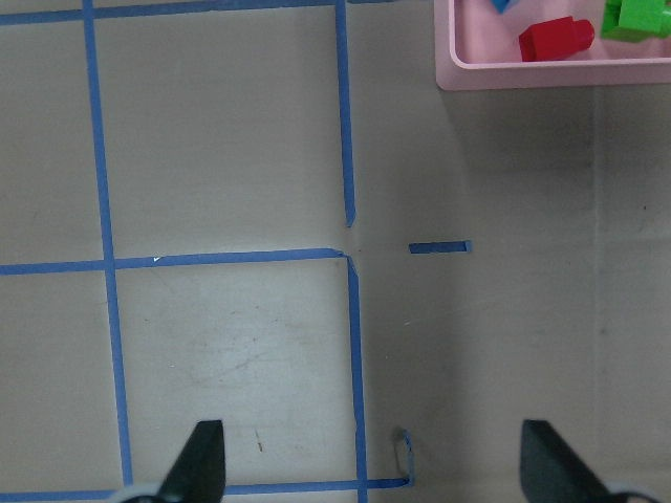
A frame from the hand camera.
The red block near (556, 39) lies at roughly 43.0 centimeters from the camera.
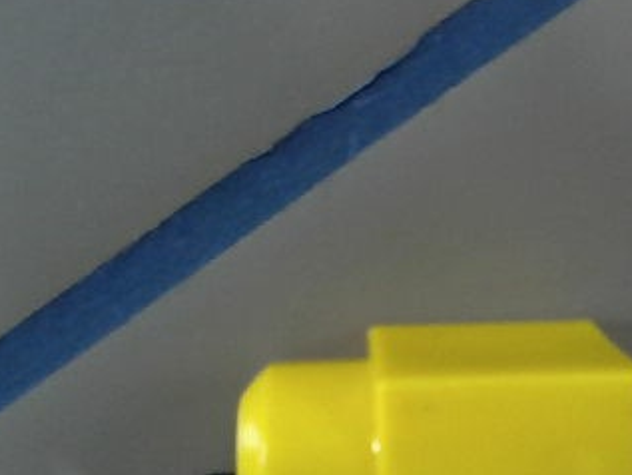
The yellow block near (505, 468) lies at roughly 12.9 centimeters from the camera.
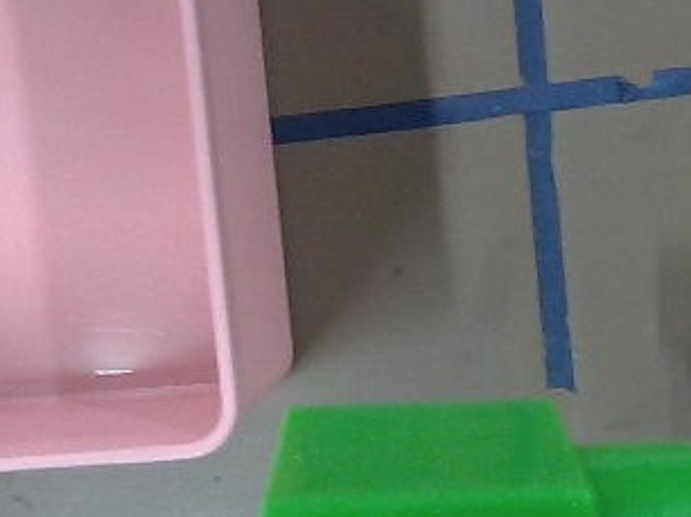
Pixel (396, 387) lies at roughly 38.3 centimeters from the camera.
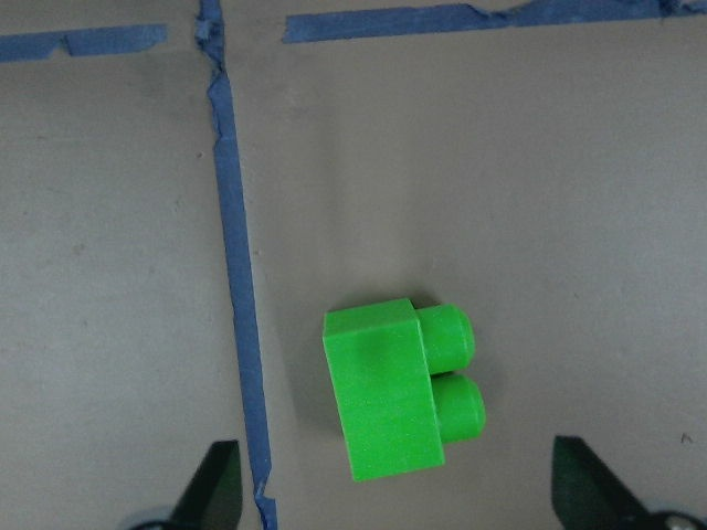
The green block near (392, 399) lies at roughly 19.7 centimeters from the camera.
